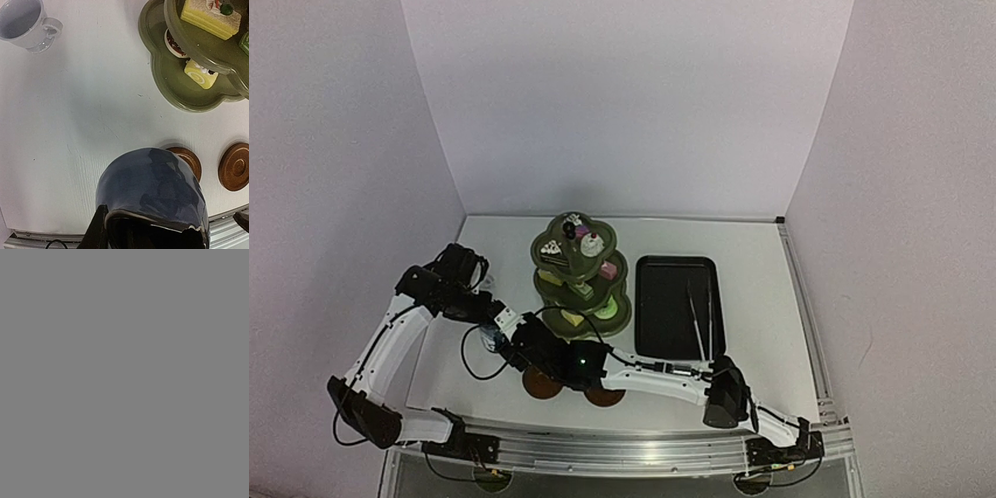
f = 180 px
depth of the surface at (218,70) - 180 mm.
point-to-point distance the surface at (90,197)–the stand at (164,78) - 259 mm.
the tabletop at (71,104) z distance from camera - 300 mm.
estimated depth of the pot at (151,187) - 92 mm.
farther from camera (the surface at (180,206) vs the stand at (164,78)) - The stand at (164,78).
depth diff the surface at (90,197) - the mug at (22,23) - 74 mm.
